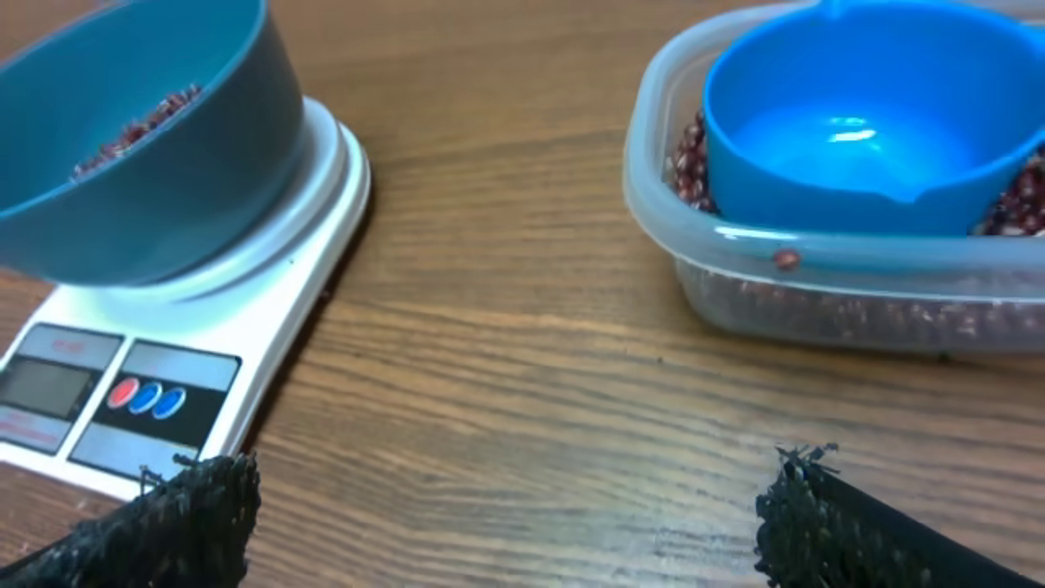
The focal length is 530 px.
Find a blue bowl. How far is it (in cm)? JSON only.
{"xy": [121, 227], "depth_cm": 19.1}
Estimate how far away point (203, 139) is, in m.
0.193
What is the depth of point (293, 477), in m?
0.207
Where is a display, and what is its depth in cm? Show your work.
Pixel: (41, 386)
Edges: (38, 412), (48, 362)
Apparent span = √((48 − 38)² + (412 − 362)²) = 51 px
Real span ≈ 2.4 cm
Distance = focal length × real span ÷ apparent span = 530 × 2.4 ÷ 51 = 24.9 cm
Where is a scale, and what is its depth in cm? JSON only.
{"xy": [139, 365], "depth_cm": 23.5}
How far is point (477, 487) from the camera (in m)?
0.188
